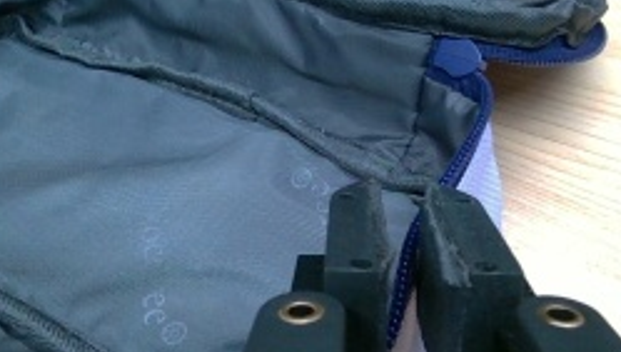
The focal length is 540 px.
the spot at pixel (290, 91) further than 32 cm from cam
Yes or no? No
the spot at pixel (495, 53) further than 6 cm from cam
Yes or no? Yes
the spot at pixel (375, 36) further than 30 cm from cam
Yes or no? No
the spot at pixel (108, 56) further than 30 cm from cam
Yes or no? No
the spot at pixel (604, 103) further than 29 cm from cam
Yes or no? No
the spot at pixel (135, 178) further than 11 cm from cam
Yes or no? Yes
